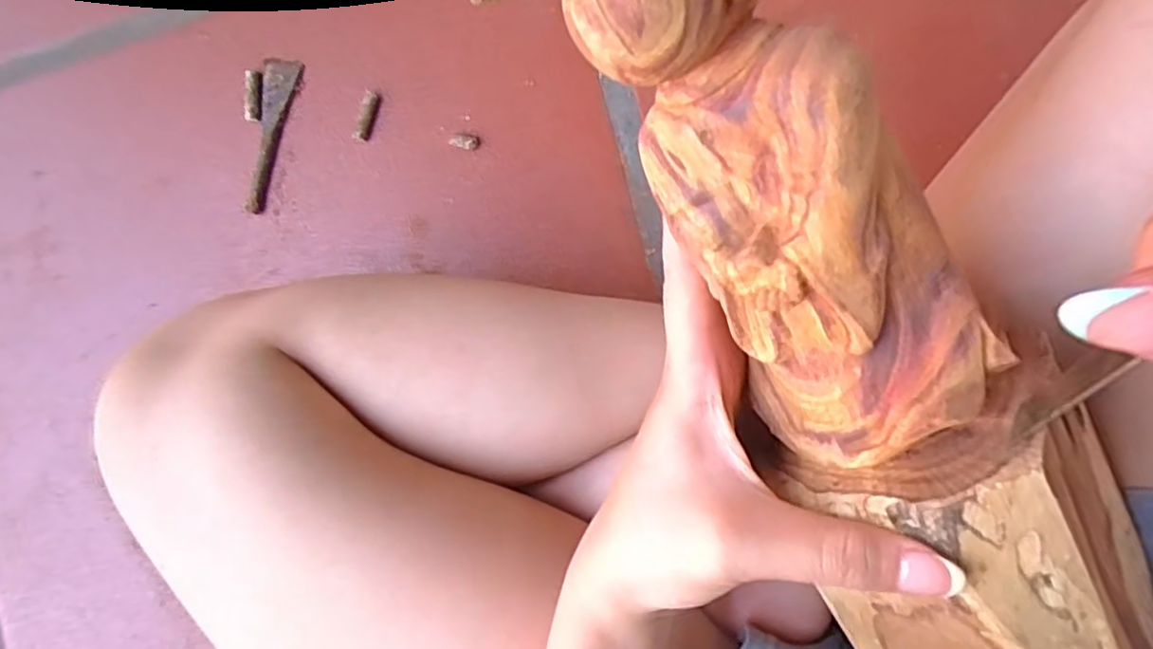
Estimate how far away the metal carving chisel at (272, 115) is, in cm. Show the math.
Edges: (290, 60), (247, 211)
Physical size ≈ 10.3 cm
Apparent size = √((290 - 247)² + (211 - 60)²) = 157 px
Focal length ≈ 650 px
Depth = focal length · physical size / apparent size = 650 · 10.3 / 157 = 42.6 cm
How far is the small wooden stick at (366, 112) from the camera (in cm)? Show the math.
Edges: (374, 90), (360, 141)
Physical size ≈ 3.4 cm
Apparent size = √((374 - 360)² + (141 - 90)²) = 53 px
Depth = focal length · physical size / apparent size = 650 · 3.4 / 53 = 41.7 cm
